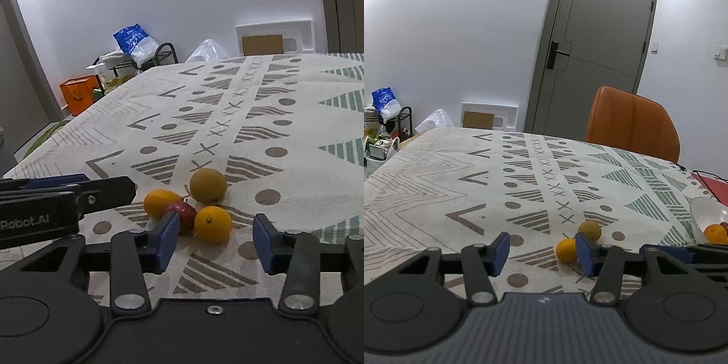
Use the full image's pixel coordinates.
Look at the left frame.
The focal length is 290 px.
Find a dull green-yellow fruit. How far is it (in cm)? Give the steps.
Position in the image: (207, 185)
Edge pixels: (191, 177), (224, 194)
Size in the image = √((224 − 191)² + (194 − 177)²) = 37 px
True size ≈ 2.8 cm
Depth = focal length × true size ÷ size in the image = 290 × 2.8 ÷ 37 = 21.9 cm
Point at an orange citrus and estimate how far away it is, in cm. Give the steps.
Position in the image: (213, 225)
Edge pixels: (194, 221), (232, 229)
Size in the image = √((232 − 194)² + (229 − 221)²) = 39 px
True size ≈ 2.5 cm
Depth = focal length × true size ÷ size in the image = 290 × 2.5 ÷ 39 = 18.6 cm
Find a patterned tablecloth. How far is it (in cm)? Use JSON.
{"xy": [323, 142], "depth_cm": 24.0}
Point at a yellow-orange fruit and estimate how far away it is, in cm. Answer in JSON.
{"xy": [161, 202], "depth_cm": 20.4}
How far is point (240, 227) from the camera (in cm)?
19.2
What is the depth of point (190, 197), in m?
0.228
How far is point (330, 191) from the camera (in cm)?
19.4
